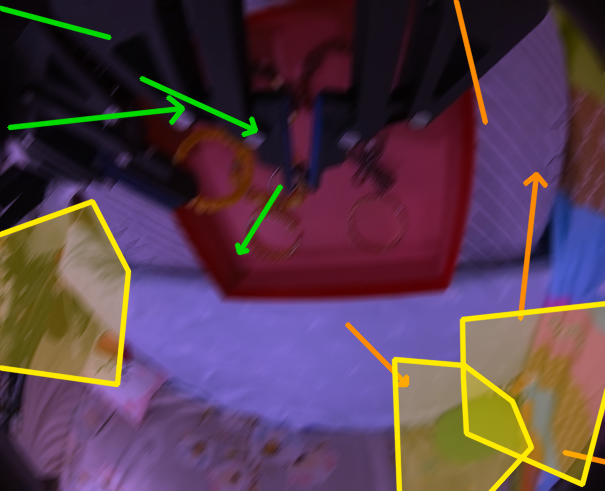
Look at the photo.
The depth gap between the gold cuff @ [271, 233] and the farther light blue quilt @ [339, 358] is 8.1 cm.
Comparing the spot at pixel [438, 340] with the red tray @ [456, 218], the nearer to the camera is the red tray @ [456, 218].
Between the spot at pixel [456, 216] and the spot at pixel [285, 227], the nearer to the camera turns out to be the spot at pixel [456, 216].
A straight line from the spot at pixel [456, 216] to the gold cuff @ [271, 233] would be 17.5 cm long.
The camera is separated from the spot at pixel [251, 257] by 26.1 cm.
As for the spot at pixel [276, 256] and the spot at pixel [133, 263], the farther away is the spot at pixel [133, 263].
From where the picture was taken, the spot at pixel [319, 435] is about 66.7 cm away.
